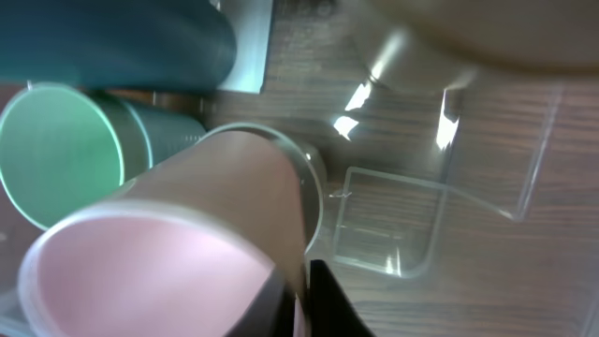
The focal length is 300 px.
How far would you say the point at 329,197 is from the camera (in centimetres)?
23.7

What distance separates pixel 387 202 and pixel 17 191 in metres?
0.226

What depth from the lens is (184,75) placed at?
7.32 inches

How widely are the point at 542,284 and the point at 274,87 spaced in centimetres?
23.8

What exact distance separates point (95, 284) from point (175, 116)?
0.438ft

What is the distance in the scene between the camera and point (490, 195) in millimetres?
209

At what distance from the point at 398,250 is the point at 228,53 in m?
0.193

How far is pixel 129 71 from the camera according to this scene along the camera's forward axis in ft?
0.478

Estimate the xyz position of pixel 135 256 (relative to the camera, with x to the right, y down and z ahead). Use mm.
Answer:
(-58, 32, 107)

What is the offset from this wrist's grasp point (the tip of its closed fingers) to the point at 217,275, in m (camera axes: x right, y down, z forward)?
(-0.033, 0.011, 0.032)

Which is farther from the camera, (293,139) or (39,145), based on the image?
(293,139)

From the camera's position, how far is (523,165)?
0.664 feet

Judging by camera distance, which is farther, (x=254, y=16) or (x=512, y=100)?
(x=254, y=16)

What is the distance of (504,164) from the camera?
0.672 ft

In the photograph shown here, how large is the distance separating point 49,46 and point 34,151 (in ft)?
0.287

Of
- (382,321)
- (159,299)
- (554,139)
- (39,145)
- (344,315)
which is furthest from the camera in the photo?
(382,321)

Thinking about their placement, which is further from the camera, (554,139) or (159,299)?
(554,139)

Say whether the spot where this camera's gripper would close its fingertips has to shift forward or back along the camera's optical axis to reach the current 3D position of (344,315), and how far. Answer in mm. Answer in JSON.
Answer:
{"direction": "back", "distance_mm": 34}

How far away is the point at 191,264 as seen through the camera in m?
0.123

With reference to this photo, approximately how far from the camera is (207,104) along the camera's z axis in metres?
0.249

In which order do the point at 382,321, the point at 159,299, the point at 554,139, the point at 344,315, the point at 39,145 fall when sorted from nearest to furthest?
the point at 344,315
the point at 159,299
the point at 39,145
the point at 554,139
the point at 382,321

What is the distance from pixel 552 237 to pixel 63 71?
0.294 m

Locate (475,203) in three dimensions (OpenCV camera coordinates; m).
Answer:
(0.126, 0.026, 0.213)

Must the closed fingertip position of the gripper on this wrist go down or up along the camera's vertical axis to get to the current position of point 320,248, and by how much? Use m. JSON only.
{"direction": "down", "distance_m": 0.031}

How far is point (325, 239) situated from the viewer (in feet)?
0.795

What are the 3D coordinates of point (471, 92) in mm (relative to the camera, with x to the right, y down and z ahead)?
(118, -51, 204)

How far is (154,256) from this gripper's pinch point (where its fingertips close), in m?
0.056
